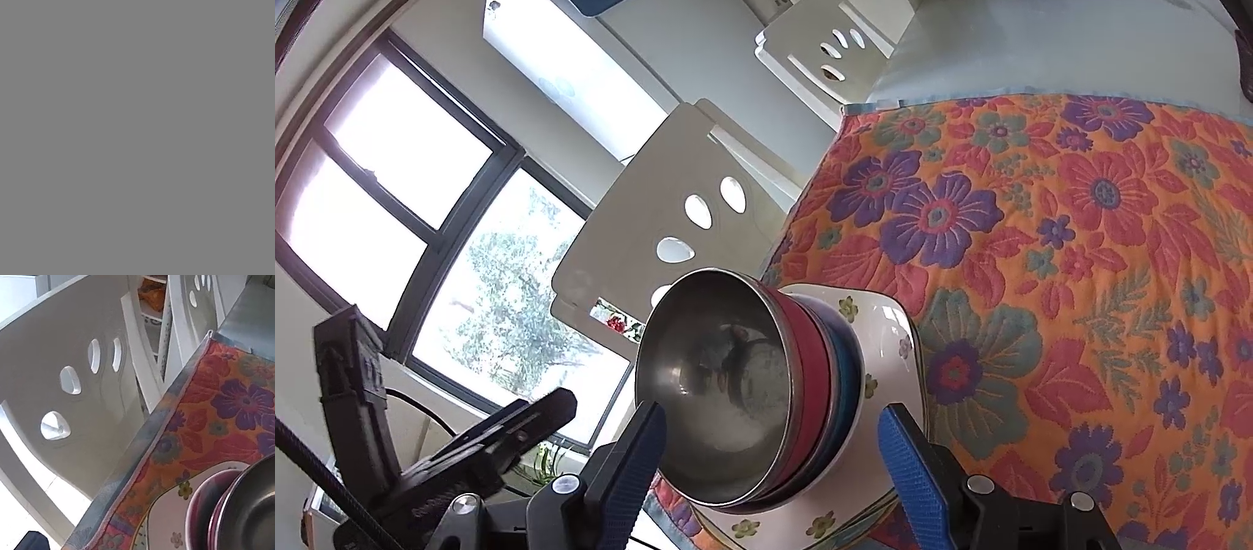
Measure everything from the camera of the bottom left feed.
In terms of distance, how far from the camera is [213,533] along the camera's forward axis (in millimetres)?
161

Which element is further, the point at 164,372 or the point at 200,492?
the point at 164,372

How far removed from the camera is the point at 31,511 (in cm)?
31.4

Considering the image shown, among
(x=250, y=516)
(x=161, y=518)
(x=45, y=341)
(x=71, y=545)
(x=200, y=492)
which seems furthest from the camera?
(x=45, y=341)

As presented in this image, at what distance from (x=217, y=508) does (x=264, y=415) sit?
27.7cm

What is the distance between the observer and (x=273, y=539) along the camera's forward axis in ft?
0.557

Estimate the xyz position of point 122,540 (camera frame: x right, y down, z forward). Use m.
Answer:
(-0.016, 0.120, 0.261)

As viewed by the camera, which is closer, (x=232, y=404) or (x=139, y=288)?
(x=232, y=404)

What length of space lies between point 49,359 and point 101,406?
0.130 metres

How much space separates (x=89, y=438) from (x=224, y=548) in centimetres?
28.3

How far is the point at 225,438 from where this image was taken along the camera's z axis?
1.195 ft

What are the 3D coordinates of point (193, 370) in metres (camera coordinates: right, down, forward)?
(0.089, -0.068, 0.469)

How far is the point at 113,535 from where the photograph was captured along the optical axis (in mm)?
264

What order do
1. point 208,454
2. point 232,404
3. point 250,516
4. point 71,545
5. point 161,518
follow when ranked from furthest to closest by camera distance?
point 232,404, point 208,454, point 71,545, point 161,518, point 250,516

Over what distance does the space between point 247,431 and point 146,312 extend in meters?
0.896

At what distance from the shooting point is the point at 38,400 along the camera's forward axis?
1.039ft

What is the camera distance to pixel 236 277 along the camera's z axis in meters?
0.892

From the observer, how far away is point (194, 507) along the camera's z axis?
18.7cm

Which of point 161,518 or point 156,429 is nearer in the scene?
point 161,518

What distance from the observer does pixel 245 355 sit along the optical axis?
20.49 inches

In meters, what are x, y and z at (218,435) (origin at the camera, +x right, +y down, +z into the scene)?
(0.103, 0.028, 0.368)

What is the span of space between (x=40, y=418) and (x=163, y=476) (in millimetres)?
152

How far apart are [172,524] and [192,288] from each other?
0.592m
